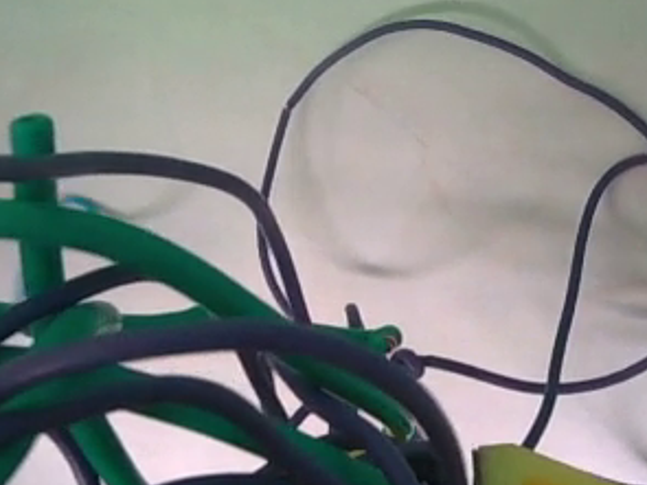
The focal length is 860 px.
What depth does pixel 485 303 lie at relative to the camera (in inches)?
6.35

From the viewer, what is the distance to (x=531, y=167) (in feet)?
0.50

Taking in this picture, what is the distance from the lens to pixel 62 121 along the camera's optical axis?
0.23 meters

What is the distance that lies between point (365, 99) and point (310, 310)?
0.05 m

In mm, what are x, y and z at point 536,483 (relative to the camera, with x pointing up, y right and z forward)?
(-23, 20, 80)

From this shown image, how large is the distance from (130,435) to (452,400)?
0.09 metres

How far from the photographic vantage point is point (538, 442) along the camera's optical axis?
15.8 cm

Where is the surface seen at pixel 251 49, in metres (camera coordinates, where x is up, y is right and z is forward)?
(0.042, -0.015, 0.188)

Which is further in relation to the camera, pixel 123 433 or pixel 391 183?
pixel 123 433

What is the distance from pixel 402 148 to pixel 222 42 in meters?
0.05

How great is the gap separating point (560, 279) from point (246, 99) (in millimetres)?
80

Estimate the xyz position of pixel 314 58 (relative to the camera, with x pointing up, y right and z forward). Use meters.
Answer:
(0.038, -0.002, 0.179)

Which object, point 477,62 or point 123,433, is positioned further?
point 123,433

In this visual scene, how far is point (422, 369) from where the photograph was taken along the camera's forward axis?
0.17 metres

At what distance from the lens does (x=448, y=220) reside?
0.539 feet

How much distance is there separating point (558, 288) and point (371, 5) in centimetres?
6.7

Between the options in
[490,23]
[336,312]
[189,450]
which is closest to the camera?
[490,23]

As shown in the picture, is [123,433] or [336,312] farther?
[123,433]

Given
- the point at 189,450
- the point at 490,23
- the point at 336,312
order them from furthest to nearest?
the point at 189,450
the point at 336,312
the point at 490,23

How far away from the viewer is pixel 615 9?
0.14 metres

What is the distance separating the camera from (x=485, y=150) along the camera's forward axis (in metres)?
0.16

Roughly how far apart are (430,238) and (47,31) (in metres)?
0.12

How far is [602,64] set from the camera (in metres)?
0.14
